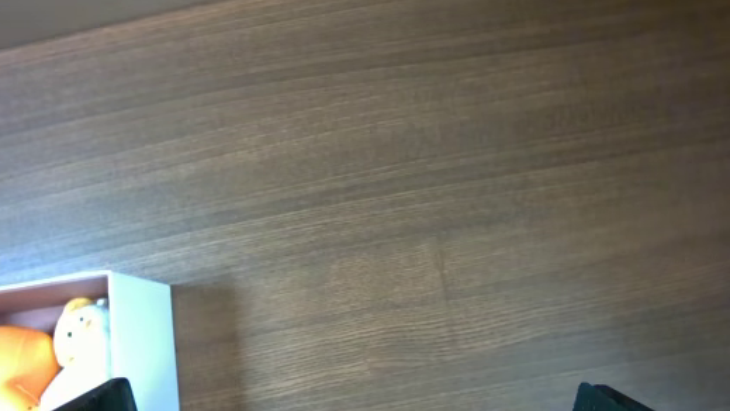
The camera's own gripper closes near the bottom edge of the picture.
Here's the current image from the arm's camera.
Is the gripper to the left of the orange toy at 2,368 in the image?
no
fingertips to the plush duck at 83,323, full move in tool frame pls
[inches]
You'd move 8.7 in left, 5.4 in down and 8.6 in forward.
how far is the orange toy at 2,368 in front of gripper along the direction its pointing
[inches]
Roughly 7.2 in ahead of the tips.
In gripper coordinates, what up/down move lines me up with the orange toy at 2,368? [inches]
It's 6.0 in down.
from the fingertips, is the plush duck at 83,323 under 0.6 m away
yes
